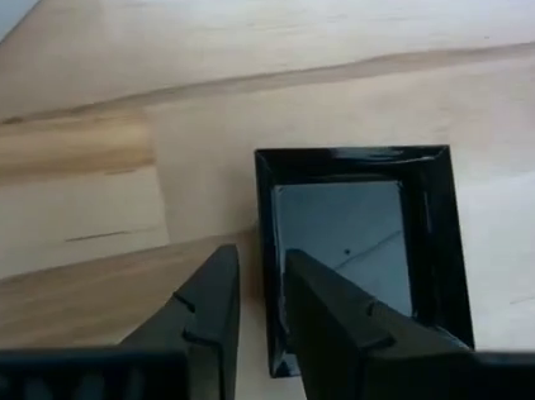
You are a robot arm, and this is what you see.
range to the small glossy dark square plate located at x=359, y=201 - 129 mm
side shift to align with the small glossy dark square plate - 31 mm to the right
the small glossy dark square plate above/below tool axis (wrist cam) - 9 mm up
